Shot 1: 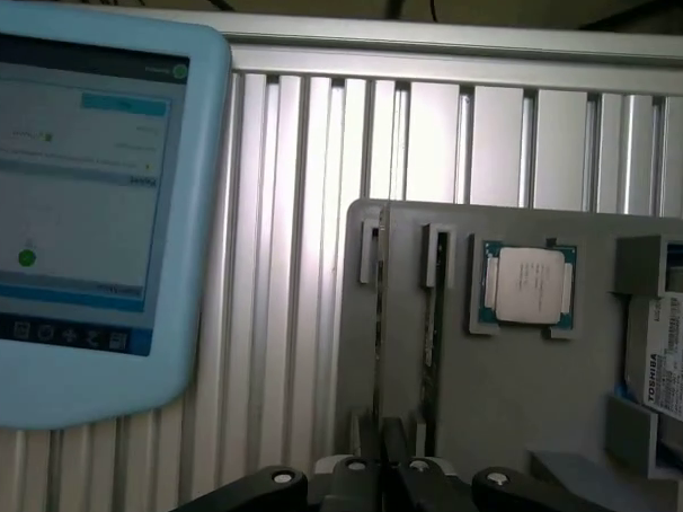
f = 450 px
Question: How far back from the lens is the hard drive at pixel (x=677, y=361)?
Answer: 21.4 centimetres

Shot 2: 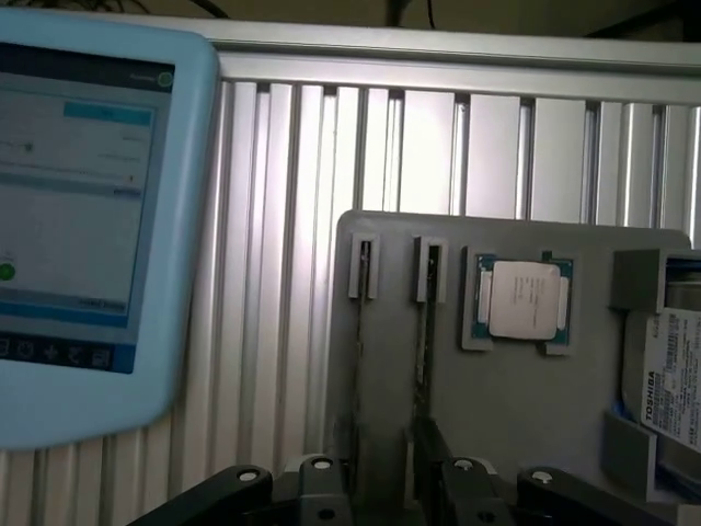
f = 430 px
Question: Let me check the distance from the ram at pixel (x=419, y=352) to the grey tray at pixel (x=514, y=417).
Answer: 6.9 centimetres

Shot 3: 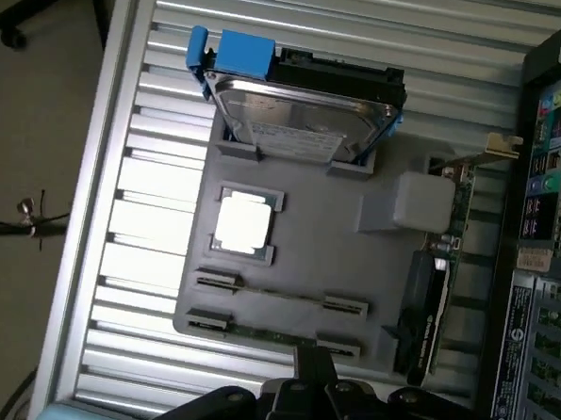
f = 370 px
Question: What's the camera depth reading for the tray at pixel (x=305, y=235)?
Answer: 32.5 centimetres

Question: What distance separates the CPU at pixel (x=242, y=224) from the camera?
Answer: 31.3 centimetres

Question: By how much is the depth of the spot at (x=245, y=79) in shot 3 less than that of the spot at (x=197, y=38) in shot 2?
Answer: 4.4 centimetres

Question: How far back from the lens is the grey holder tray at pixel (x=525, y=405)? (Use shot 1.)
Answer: 26.0 centimetres

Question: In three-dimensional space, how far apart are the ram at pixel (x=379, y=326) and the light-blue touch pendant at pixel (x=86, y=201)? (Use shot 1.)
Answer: 17.7 centimetres

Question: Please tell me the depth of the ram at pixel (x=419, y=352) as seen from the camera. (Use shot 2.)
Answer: 24.5 centimetres

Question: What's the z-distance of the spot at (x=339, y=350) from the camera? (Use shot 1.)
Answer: 26.3 centimetres

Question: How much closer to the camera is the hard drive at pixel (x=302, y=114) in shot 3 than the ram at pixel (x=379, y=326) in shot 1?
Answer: 5.5 centimetres

